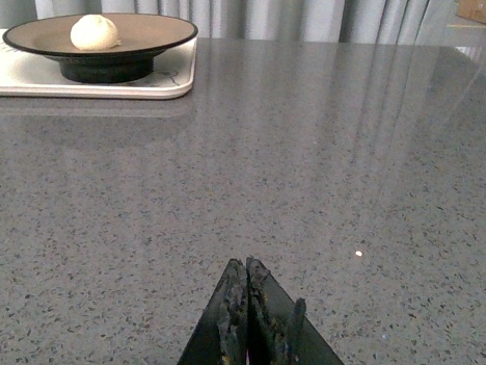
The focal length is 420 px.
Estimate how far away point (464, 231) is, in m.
0.253
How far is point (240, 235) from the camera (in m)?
0.246
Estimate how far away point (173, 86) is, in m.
0.467
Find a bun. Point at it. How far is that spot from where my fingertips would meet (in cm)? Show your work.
Where the fingertips would meet: pixel (233, 269), depth ≈ 10.0 cm
Bun: pixel (93, 31), depth ≈ 47.9 cm
Ahead = object depth - fingertip depth = 47.9 - 10.0 = 37.9 cm
Right of the fingertips ≈ -13.2 cm
Down from the fingertips ≈ -19.1 cm
Total distance = sqrt(ahead^2 + right^2 + down^2) = sqrt(37.9^2 + (-13.2)^2 + (-19.1)^2) = 44.4 cm
